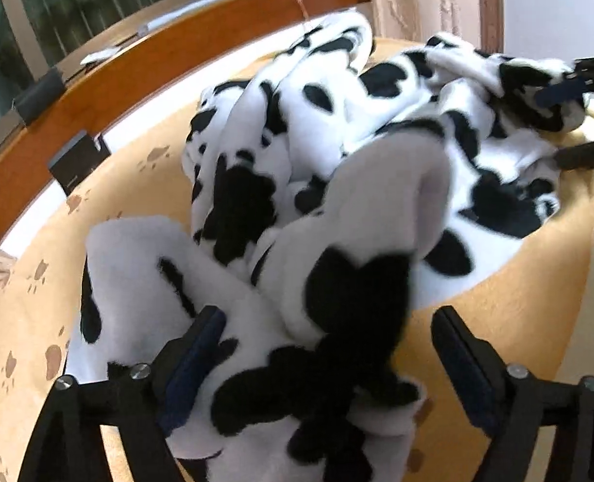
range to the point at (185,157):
318mm
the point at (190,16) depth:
412mm
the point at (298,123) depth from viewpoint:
218mm
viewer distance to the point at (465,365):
74mm
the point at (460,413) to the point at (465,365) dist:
67mm
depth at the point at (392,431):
102mm
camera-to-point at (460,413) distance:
112mm
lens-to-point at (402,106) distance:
247mm
